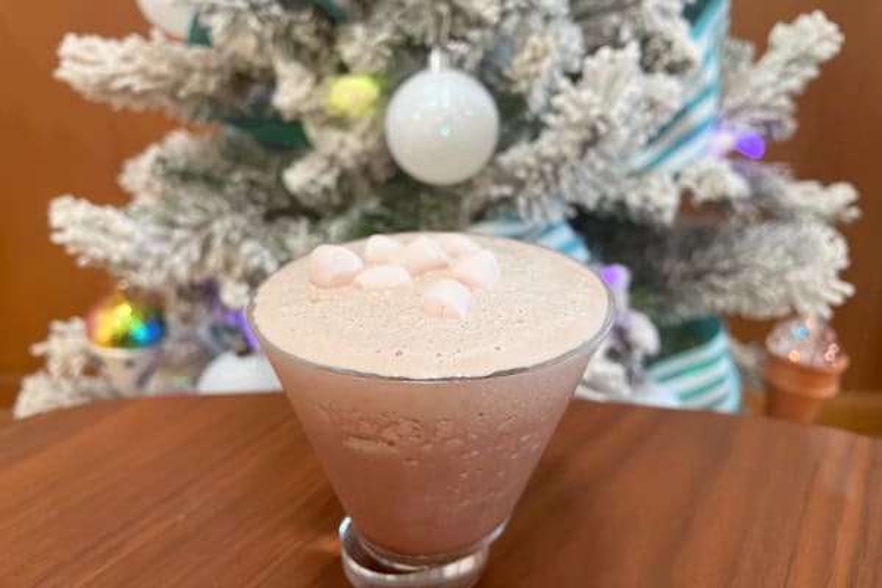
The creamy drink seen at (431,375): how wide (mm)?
102
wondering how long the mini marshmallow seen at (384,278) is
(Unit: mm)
17
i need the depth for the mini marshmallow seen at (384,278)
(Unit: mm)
378
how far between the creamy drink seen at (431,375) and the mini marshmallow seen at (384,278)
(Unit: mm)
46
